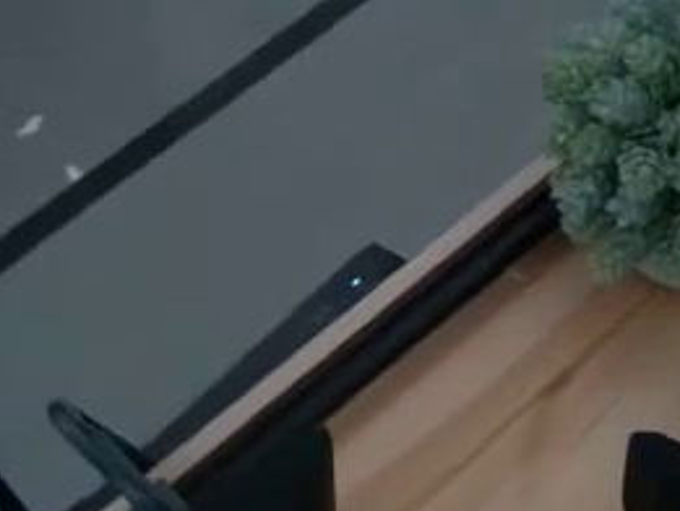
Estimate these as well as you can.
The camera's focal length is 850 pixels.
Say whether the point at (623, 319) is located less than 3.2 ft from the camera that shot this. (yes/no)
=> yes
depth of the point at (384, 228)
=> 5.0 ft
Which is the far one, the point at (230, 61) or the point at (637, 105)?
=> the point at (230, 61)
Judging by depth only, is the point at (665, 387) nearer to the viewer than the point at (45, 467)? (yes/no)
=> yes
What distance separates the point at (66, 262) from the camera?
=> 5.4 ft
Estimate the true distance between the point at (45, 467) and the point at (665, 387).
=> 4.1 ft
